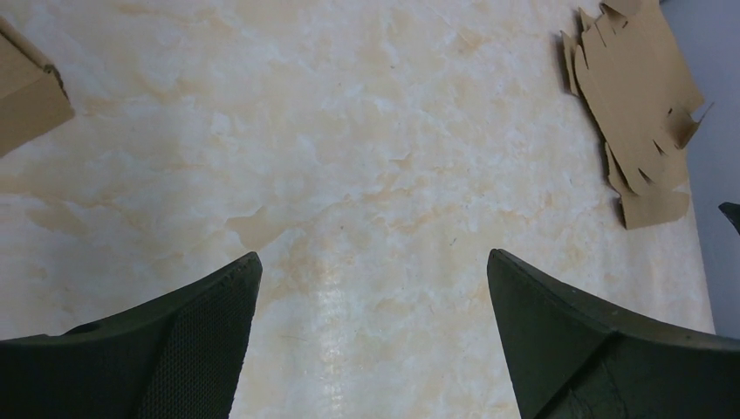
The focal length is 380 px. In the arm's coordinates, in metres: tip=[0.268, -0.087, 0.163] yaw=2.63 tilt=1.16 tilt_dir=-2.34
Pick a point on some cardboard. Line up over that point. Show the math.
Cardboard: pixel (34, 104)
Where the gripper would land: (272, 274)
Error right in the picture ≈ -0.140 m
Error up in the picture ≈ 0.081 m
Picture right, in the arm's axes = (cos(yaw), sin(yaw)) = (cos(2.63), sin(2.63)) = (-0.872, 0.490)
Picture up, in the arm's axes = (-sin(yaw), cos(yaw)) = (-0.490, -0.872)
Move = error right × picture right + error up × picture up = -0.140 × (-0.872, 0.490) + 0.081 × (-0.490, -0.872) = (0.082, -0.139) m
Goal = tip + move = (0.268, -0.087) + (0.082, -0.139) = (0.350, -0.226) m
Length of the move = √(0.082² + (-0.139)²) = 0.161 m
Lined up already (within 0.02 m)? 0.161 ≥ 0.02, so no
